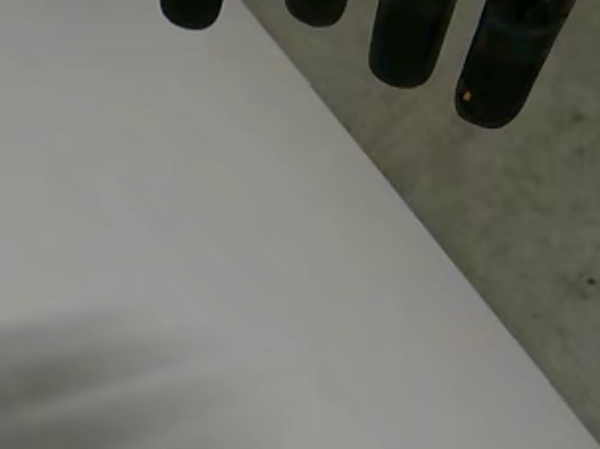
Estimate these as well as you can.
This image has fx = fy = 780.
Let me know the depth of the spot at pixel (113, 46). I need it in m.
Estimated at 0.516 m.
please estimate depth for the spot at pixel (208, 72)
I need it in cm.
60.9 cm.
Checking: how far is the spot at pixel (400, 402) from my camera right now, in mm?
459 mm.
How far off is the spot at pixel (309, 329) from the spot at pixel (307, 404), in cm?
It comes to 6.4 cm.
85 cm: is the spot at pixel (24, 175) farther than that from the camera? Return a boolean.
False
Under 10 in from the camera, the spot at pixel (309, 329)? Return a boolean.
False
